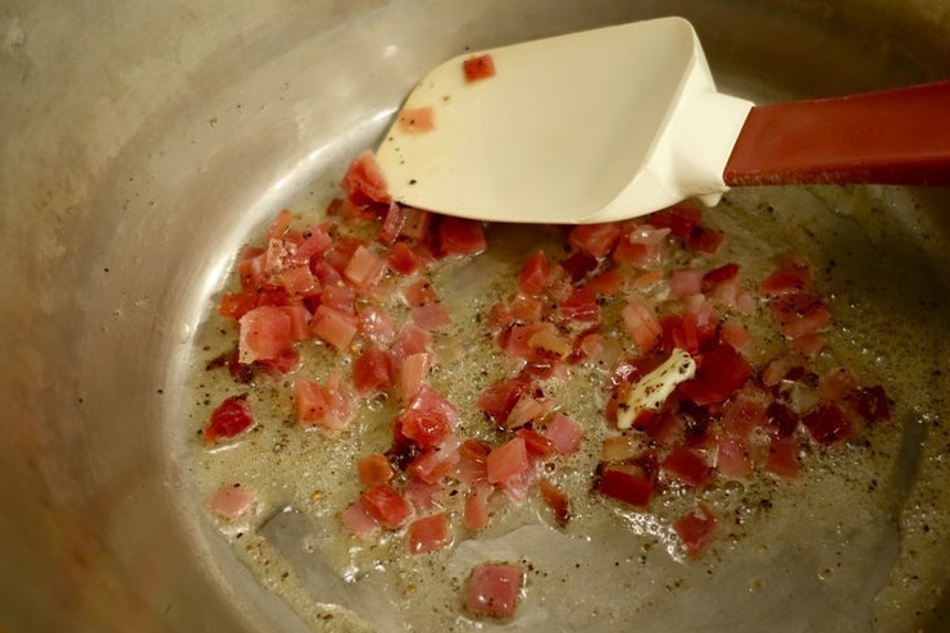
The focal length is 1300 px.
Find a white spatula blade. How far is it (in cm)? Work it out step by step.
Position in the image: (567, 128)
Edge pixels: (380, 156), (746, 103)
Span in pixels = √((746 - 380)² + (156 - 103)²) = 370 px
Physical span ≈ 9.0 cm
Depth = focal length · physical span / span in pixels = 1300 · 9.0 / 370 = 31.6 cm
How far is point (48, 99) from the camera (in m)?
0.29
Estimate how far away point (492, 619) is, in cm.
26.7
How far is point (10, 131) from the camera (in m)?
0.29
